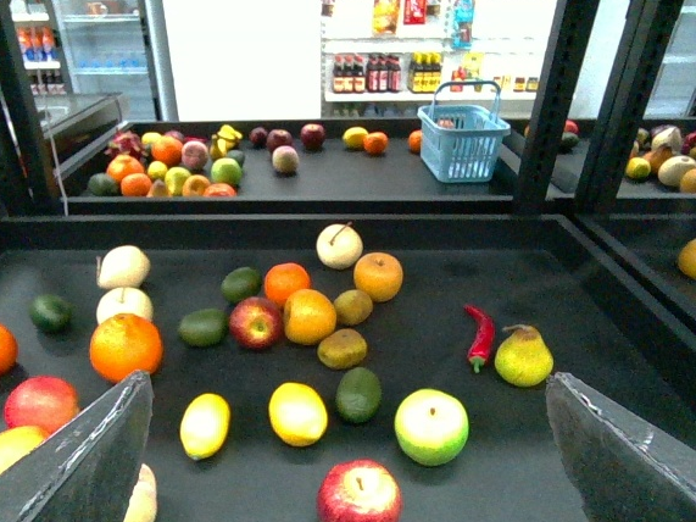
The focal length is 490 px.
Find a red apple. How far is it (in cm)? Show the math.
Pixel: (357, 504)
Edges: (318, 514), (401, 498)
Size in pixels = √((401 - 318)² + (514 - 498)²) = 85 px
True size ≈ 8.2 cm
Depth = focal length × true size / size in pixels = 490 × 8.2 / 85 = 47.3 cm
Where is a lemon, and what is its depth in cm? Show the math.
Pixel: (296, 412)
Edges: (298, 383), (298, 446)
Size in pixels = 446 - 383 = 63 px
True size ≈ 7.5 cm
Depth = focal length × true size / size in pixels = 490 × 7.5 / 63 = 58.3 cm
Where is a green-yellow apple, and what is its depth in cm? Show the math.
Pixel: (430, 426)
Edges: (398, 405), (462, 448)
Size in pixels = √((462 - 398)² + (448 - 405)²) = 77 px
True size ≈ 8.3 cm
Depth = focal length × true size / size in pixels = 490 × 8.3 / 77 = 52.8 cm
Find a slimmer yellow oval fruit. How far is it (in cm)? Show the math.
Pixel: (205, 426)
Edges: (205, 393), (205, 459)
Size in pixels = 459 - 393 = 66 px
True size ≈ 7.8 cm
Depth = focal length × true size / size in pixels = 490 × 7.8 / 66 = 57.9 cm
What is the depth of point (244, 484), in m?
0.54
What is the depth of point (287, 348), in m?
0.74
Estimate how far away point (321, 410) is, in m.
0.58
